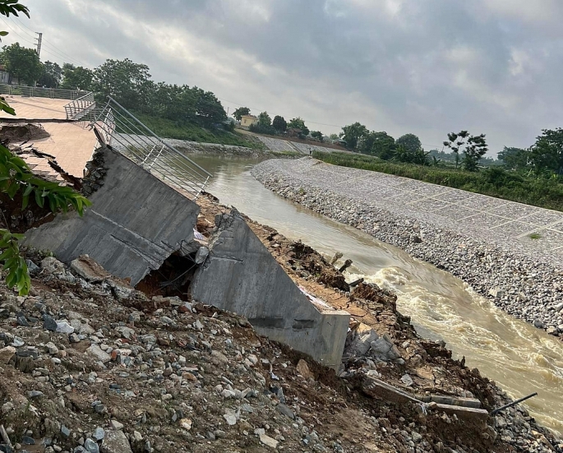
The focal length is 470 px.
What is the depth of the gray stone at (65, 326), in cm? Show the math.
Edge pixels: (56, 328), (74, 328)
Actual span ≈ 19.5 cm
Span in the image = 74 − 56 = 18 px
Distance = focal length × actual span / span in the image = 470 × 19.5 / 18 = 509.2 cm
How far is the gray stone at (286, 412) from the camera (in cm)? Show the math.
Edge pixels: (276, 406), (294, 415)
Actual span ≈ 25.8 cm
Span in the image = √((294 − 276)² + (415 − 406)²) = 20 px
Distance = focal length × actual span / span in the image = 470 × 25.8 / 20 = 606.3 cm
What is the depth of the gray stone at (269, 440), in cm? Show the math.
Edge pixels: (259, 436), (277, 445)
Actual span ≈ 21.4 cm
Span in the image = √((277 − 259)² + (445 − 436)²) = 20 px
Distance = focal length × actual span / span in the image = 470 × 21.4 / 20 = 502.9 cm
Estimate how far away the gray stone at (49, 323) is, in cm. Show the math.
Edge pixels: (49, 315), (49, 331)
Actual span ≈ 17.2 cm
Span in the image = 331 − 315 = 16 px
Distance = focal length × actual span / span in the image = 470 × 17.2 / 16 = 505.2 cm
